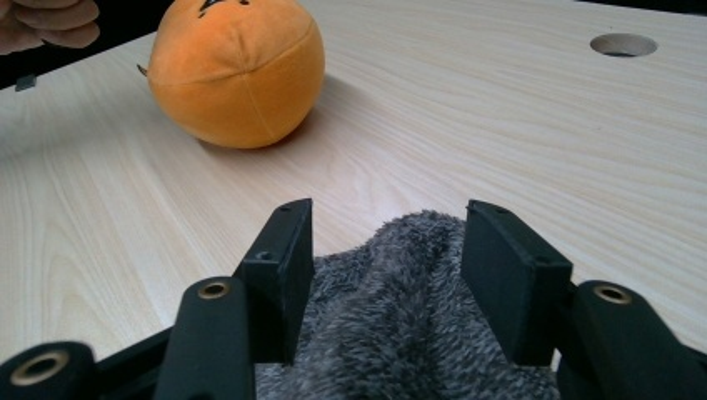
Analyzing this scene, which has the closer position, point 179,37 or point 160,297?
point 160,297

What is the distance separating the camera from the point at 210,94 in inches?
8.84

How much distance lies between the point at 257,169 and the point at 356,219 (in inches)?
3.74

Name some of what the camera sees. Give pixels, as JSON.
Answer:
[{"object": "cloth", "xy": [401, 319]}]

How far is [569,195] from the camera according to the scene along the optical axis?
0.207m

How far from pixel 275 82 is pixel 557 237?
18.8cm

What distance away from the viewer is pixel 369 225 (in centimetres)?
21.4

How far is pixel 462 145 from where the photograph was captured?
0.252 metres

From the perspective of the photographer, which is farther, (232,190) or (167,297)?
(232,190)

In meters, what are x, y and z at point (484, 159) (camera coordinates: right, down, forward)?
(0.087, -0.027, 0.239)

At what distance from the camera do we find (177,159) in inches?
11.64

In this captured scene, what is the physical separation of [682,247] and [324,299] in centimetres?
17.4

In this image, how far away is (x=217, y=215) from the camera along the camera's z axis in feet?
0.787

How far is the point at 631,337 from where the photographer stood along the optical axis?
0.178 feet

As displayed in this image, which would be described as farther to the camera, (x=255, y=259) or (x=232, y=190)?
(x=232, y=190)

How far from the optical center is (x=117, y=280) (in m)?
0.213

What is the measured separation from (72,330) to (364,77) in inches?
11.41

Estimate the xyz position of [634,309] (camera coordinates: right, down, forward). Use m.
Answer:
(0.047, 0.018, 0.061)
